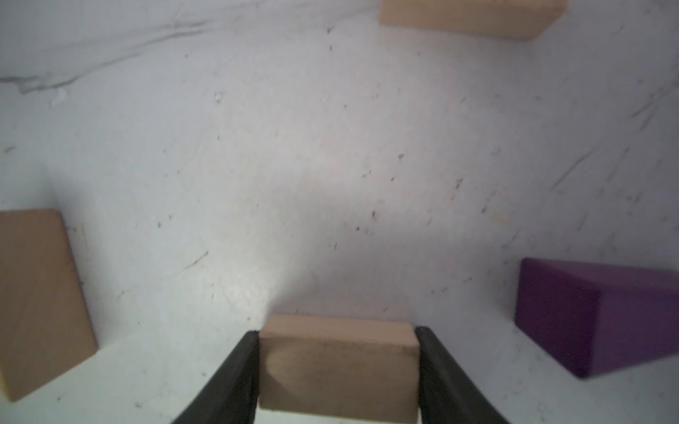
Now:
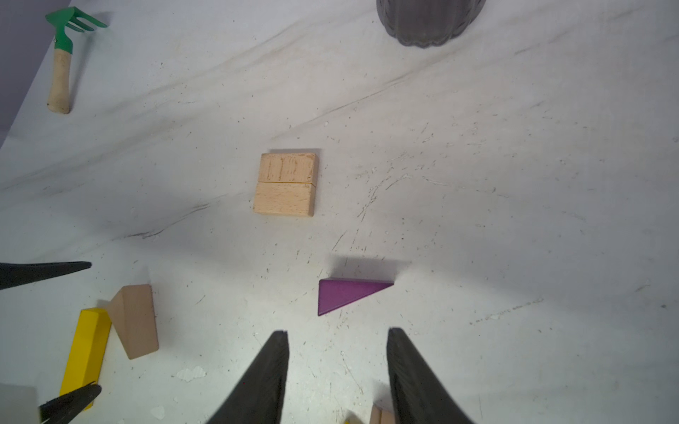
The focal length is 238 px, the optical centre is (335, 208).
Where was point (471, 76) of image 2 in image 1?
out of view
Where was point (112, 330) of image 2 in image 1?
out of view
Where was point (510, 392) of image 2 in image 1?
out of view
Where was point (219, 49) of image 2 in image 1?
out of view
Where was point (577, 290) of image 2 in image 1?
out of view
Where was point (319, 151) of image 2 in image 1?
out of view
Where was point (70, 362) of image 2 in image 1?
out of view
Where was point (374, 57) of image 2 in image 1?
out of view
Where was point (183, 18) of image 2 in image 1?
out of view
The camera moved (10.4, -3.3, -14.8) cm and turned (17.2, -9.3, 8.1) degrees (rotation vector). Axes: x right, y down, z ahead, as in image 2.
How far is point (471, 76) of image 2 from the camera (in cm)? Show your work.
Match in image 1: out of view, so can't triangulate
Depth ≈ 23.1 cm
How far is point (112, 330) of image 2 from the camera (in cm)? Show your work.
Match in image 1: out of view, so can't triangulate
Depth ≈ 27.3 cm
